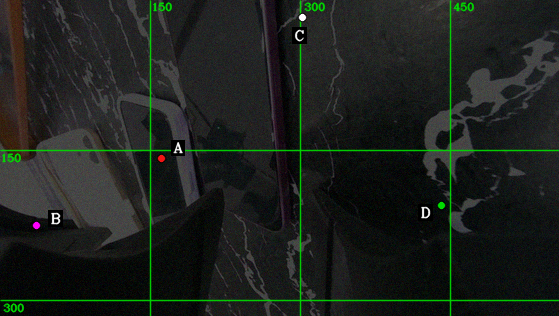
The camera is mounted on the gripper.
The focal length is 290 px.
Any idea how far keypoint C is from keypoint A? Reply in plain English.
The estimated distance from keypoint A to keypoint C is 14.9 cm.
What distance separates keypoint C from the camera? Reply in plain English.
Keypoint C sits 11.7 cm from the camera.
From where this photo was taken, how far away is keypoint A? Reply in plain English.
In this image, the depth of keypoint A is roughly 21.3 cm.
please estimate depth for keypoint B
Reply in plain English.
The camera is separated from keypoint B by 31.9 cm.
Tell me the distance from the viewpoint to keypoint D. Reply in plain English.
Keypoint D appears at a camera distance of 11.3 cm.
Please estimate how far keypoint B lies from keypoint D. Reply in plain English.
Measured in 3D, the distance from keypoint B to keypoint D is 40.1 cm.
